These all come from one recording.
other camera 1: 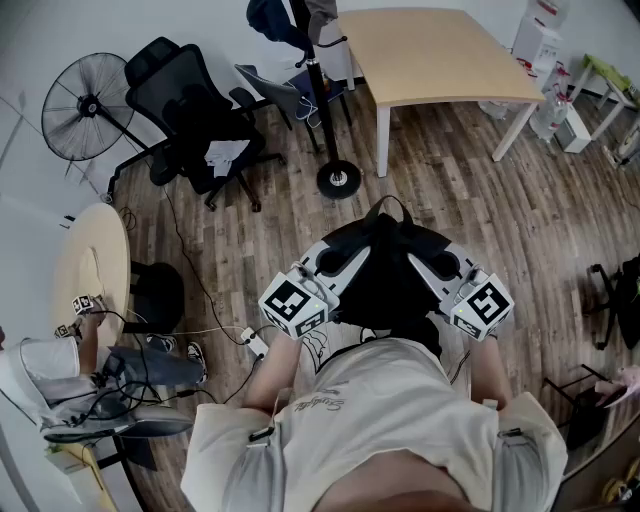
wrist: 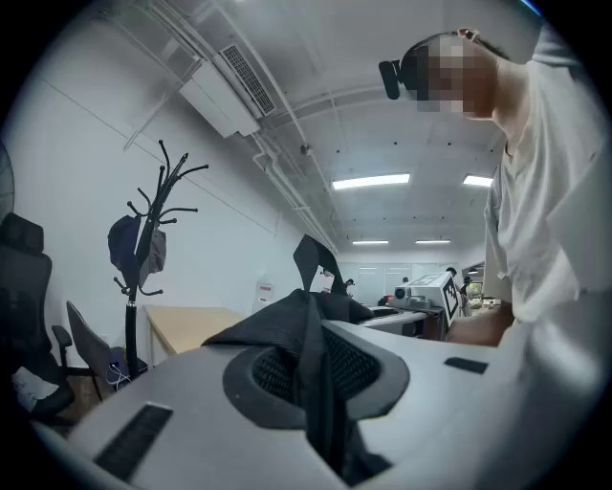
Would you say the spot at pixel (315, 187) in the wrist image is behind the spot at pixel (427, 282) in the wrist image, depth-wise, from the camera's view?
yes
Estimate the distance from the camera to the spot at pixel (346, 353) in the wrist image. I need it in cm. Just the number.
7.4
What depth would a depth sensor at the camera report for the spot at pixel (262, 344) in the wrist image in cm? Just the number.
7.3
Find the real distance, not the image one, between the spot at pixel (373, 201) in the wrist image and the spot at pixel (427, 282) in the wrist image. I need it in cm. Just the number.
417.7
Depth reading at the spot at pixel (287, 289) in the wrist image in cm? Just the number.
322.7
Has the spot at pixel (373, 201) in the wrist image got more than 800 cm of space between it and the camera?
no
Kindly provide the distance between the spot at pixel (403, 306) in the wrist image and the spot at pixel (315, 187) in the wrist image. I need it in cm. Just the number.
371.3
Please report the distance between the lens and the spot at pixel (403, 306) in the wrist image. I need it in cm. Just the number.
19.0
